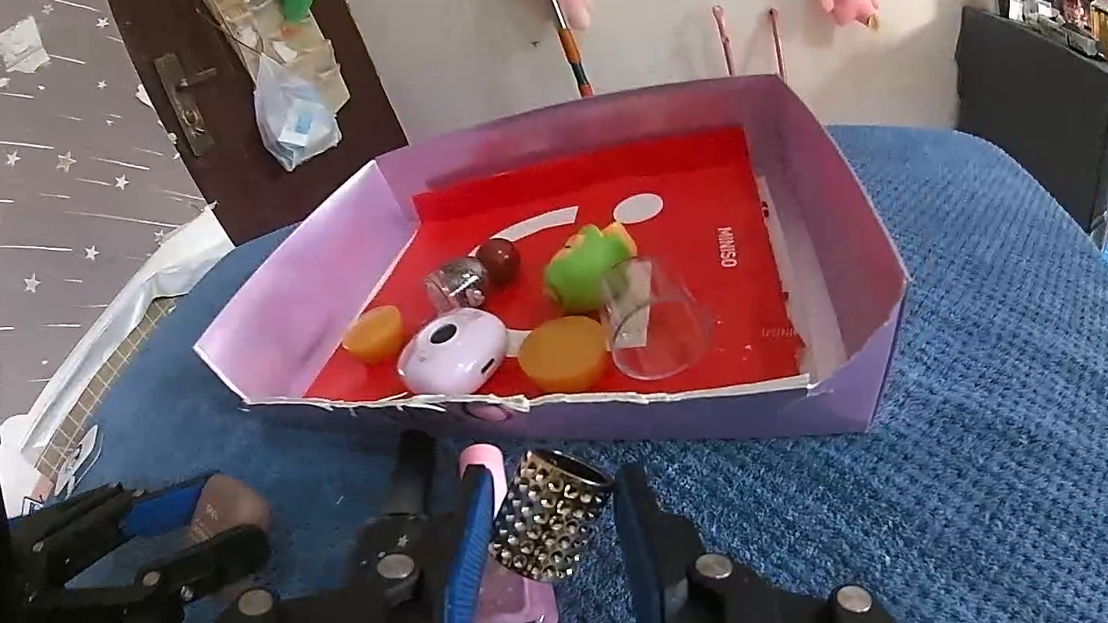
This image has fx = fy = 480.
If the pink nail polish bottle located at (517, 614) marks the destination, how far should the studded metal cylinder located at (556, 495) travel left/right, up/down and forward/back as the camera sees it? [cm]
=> 1.1 cm to the left, 4.1 cm down, 1.1 cm forward
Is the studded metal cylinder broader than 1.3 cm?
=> yes
